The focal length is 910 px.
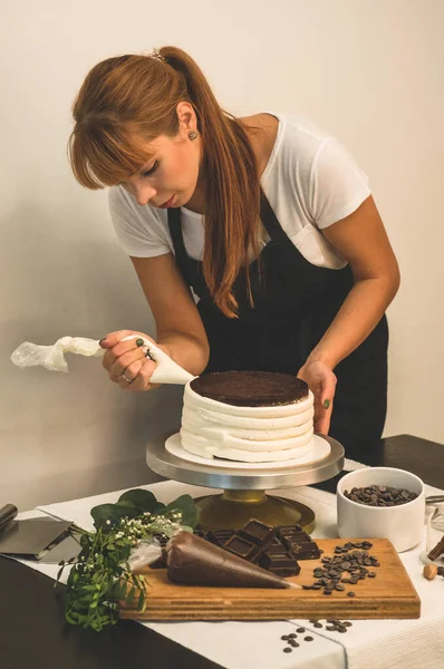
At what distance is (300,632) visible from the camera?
1.15m

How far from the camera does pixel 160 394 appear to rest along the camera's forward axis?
244cm

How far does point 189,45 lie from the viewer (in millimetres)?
2332

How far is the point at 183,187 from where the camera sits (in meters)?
1.70

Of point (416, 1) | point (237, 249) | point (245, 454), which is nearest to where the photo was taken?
point (245, 454)

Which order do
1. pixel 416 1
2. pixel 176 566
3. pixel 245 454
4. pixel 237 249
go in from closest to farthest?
pixel 176 566 → pixel 245 454 → pixel 237 249 → pixel 416 1

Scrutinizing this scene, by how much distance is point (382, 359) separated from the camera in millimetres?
2281

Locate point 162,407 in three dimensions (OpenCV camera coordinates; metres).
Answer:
(-0.16, 0.20, 2.45)

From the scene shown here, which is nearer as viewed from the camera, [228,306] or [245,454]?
[245,454]

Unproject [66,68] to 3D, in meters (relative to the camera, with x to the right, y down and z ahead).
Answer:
(-0.36, -0.62, 2.12)

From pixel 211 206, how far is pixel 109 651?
3.17ft

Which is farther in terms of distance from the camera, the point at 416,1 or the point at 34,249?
the point at 416,1

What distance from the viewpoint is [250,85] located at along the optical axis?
2482 millimetres

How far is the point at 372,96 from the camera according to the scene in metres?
2.79

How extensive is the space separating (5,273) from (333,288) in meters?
0.76

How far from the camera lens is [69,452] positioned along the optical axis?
2.28 meters

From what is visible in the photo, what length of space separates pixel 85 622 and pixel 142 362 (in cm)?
59

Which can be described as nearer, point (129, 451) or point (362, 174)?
point (362, 174)

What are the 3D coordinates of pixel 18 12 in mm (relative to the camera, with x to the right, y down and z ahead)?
(-450, -712, 2010)

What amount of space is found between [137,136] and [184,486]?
670 millimetres

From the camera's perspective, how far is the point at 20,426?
2.17m

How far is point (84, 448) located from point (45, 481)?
131mm

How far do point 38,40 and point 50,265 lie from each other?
20.2 inches
